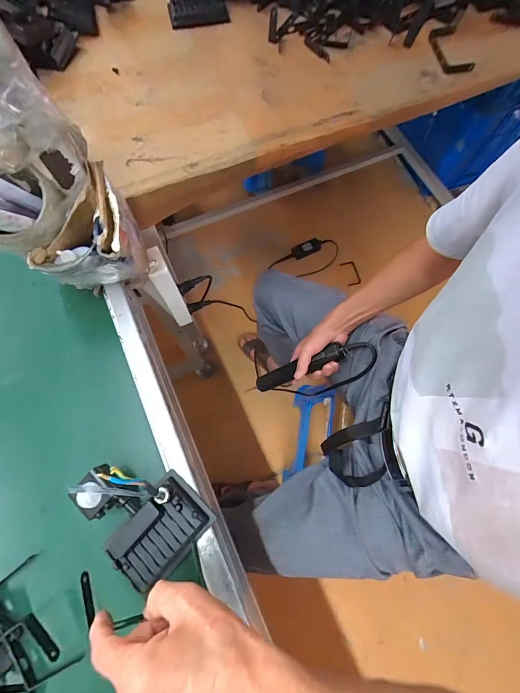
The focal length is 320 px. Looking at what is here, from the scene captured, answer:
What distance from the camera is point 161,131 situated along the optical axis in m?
0.501

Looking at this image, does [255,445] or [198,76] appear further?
[255,445]

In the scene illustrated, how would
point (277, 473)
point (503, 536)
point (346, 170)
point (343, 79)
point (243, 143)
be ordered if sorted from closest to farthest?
1. point (503, 536)
2. point (243, 143)
3. point (343, 79)
4. point (277, 473)
5. point (346, 170)

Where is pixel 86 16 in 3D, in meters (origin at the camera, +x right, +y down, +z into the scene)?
(-0.293, -0.557, 0.538)

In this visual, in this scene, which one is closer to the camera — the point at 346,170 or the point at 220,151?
the point at 220,151

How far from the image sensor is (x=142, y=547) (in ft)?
1.095

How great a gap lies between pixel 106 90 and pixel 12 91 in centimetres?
36.4

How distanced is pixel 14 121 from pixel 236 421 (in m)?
0.957

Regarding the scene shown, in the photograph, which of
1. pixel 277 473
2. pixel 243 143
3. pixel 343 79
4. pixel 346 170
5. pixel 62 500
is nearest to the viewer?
pixel 62 500

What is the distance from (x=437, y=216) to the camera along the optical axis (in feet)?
1.245

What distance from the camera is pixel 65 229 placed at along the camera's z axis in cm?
34.7

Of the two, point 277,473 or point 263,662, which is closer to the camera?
point 263,662

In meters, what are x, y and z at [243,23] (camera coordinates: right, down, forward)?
(-0.031, -0.618, 0.609)

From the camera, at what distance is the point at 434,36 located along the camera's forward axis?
60.6cm

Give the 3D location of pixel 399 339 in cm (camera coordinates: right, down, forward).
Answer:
(24.6, -1.3, 56.3)

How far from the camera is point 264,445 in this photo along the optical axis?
1.093 meters

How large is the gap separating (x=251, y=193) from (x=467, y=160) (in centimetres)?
93.5

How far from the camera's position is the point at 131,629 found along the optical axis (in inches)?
10.63

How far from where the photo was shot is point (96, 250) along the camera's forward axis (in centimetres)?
35.5

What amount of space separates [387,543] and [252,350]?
767 mm

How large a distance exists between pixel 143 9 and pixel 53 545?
927mm

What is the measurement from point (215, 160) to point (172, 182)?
7.8cm

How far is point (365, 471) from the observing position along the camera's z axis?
506mm
